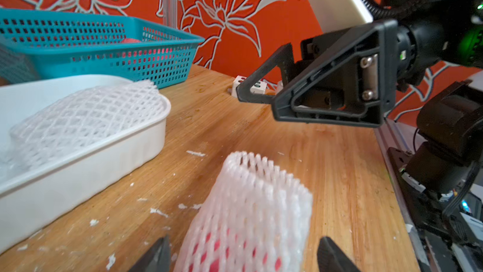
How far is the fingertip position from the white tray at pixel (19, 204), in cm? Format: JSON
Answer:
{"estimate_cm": 17.3}
